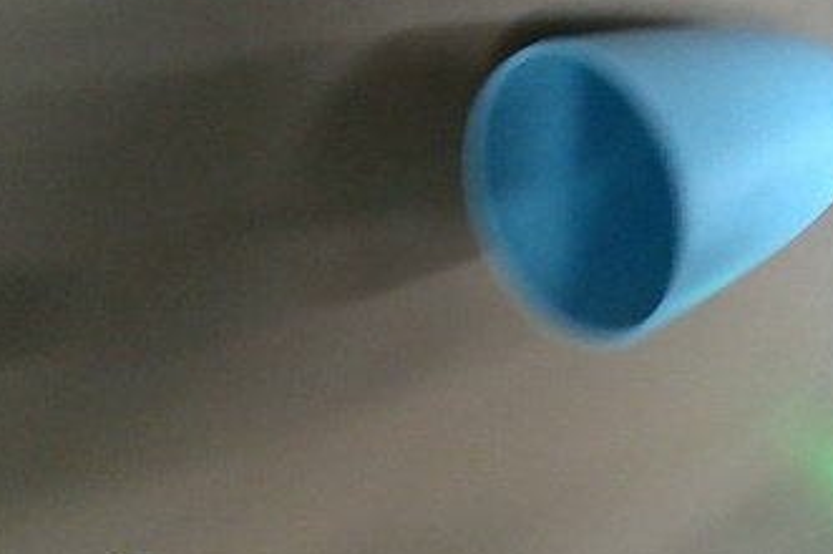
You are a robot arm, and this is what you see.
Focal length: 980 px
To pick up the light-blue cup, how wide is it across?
Roughly 7.7 cm.

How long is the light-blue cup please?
Around 11.5 cm, longest side.

